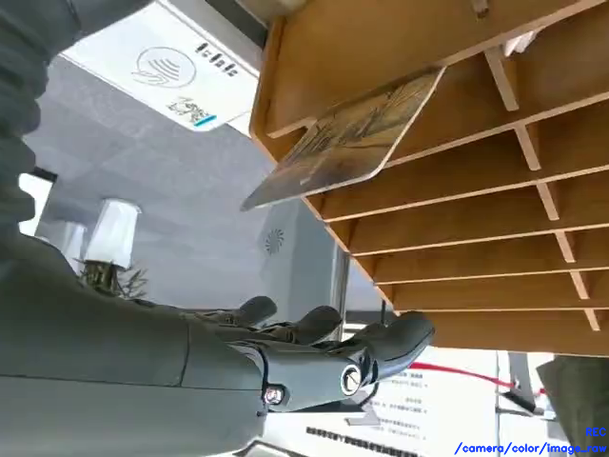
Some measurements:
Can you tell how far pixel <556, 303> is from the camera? 186 mm.
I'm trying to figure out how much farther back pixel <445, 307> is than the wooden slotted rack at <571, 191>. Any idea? 68 mm.
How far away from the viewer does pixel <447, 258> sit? 209 mm.
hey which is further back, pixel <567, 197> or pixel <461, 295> Pixel <461, 295>.
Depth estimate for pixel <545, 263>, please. 174 mm.
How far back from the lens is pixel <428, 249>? 219 mm.
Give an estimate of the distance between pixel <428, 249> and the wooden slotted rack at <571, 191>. 77 mm.
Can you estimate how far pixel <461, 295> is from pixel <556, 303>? 46 mm.
